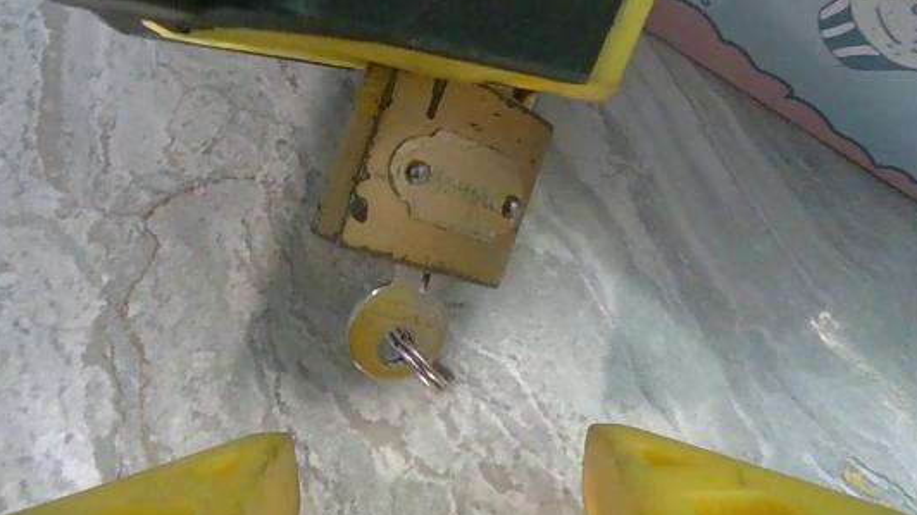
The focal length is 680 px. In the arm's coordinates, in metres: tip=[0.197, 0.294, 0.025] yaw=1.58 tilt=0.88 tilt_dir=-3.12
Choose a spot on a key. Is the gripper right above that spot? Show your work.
Key: at (390, 336)
Going straight down, the gripper lands at: (443, 467)
Gap right in the picture ≈ -0.008 m
Gap up in the picture ≈ 0.017 m
Picture right, in the arm's axes = (cos(yaw), sin(yaw)) = (cos(1.58), sin(1.58)) = (-0.009, 1.000)
Picture up, in the arm's axes = (-sin(yaw), cos(yaw)) = (-1.000, -0.009)
Move = gap right × picture right + gap up × picture up = -0.008 × (-0.009, 1.000) + 0.017 × (-1.000, -0.009) = (-0.017, -0.008) m
Target = tip + move = (0.197, 0.294) + (-0.017, -0.008) = (0.180, 0.286) m
Length of the move = √((-0.017)² + (-0.008)²) = 0.019 m
Lined up (within 0.02 m)? 0.019 < 0.02, so yes
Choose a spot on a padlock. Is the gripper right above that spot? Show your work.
Padlock: at (442, 181)
Going straight down, the gripper lands at: (443, 467)
Gap right in the picture ≈ 0.000 m
Gap up in the picture ≈ 0.034 m
Picture right, in the arm's axes = (cos(yaw), sin(yaw)) = (cos(1.58), sin(1.58)) = (-0.009, 1.000)
Picture up, in the arm's axes = (-sin(yaw), cos(yaw)) = (-1.000, -0.009)
Move = gap right × picture right + gap up × picture up = 0.000 × (-0.009, 1.000) + 0.034 × (-1.000, -0.009) = (-0.034, 0.000) m
Target = tip + move = (0.197, 0.294) + (-0.034, 0.000) = (0.163, 0.294) m
Length of the move = √((-0.034)² + 0.000²) = 0.034 m
Lined up (within 0.02 m)? 0.034 ≥ 0.02, so no
